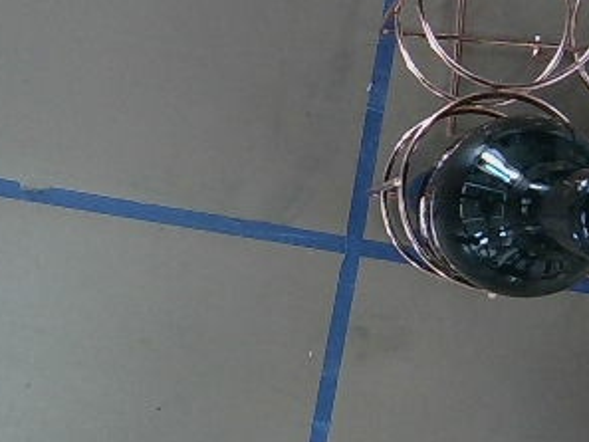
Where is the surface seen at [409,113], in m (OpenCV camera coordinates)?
(0.064, -0.059, 0.516)

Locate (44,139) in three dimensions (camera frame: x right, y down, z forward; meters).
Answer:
(-0.140, -0.045, 0.511)

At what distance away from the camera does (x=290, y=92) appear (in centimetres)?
51.4

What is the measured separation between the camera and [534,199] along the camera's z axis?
32.7cm

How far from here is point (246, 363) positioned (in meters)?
0.52

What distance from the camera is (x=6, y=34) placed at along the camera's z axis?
0.51 m

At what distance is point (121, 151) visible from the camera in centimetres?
51.2

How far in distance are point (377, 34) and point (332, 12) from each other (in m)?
0.03

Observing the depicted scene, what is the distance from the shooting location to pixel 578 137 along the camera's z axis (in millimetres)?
356

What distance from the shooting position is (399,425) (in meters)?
0.52

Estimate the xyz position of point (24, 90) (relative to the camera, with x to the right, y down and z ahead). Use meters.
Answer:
(-0.150, -0.073, 0.510)

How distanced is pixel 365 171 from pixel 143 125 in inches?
4.98

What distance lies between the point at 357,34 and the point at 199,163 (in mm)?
113

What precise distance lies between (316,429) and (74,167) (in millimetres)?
201

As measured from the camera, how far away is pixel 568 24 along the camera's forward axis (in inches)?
18.50

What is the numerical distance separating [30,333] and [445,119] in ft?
0.86

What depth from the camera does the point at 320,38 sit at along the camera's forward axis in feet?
1.69

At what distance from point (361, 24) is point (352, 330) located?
0.559ft
